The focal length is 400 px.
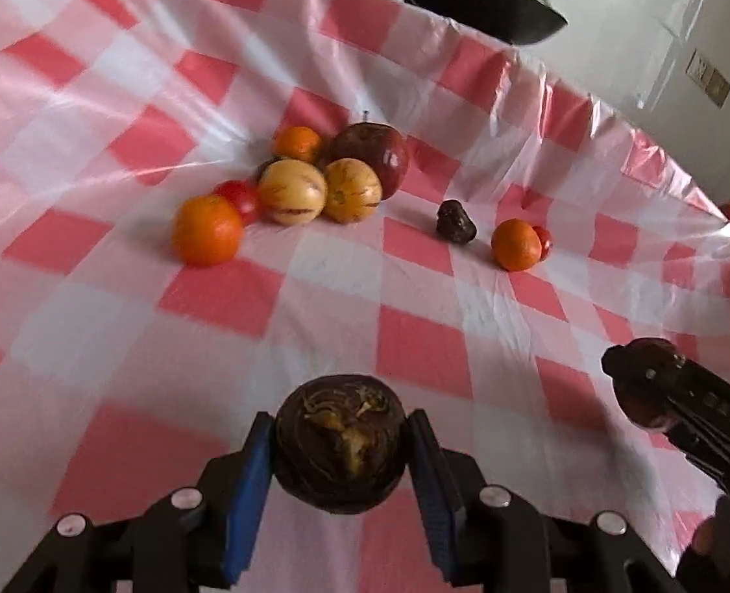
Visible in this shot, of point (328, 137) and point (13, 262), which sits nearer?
point (13, 262)

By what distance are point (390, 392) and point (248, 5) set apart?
13.64 inches

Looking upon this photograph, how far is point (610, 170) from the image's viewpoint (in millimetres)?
336

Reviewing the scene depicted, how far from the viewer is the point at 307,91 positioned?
32.4 centimetres

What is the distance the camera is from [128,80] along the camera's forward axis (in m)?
0.23

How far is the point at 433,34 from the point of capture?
0.933ft

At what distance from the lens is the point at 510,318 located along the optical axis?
0.28 m

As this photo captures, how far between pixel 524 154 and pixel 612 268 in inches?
6.47

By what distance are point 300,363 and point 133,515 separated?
103 mm

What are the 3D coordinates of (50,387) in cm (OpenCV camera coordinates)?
(-13.0, 3.5, 12.5)

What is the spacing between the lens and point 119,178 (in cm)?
24.1

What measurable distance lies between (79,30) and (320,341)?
0.29 metres

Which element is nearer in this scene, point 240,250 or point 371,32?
point 240,250

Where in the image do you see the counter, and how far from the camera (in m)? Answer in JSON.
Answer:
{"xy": [19, 300], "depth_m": 0.146}

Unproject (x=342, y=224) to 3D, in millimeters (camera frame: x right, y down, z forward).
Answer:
(-16, -53, 294)

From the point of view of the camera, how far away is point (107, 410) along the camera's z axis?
0.13m

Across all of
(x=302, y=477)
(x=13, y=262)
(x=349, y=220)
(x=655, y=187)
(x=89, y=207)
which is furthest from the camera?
(x=655, y=187)

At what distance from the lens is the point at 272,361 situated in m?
0.18
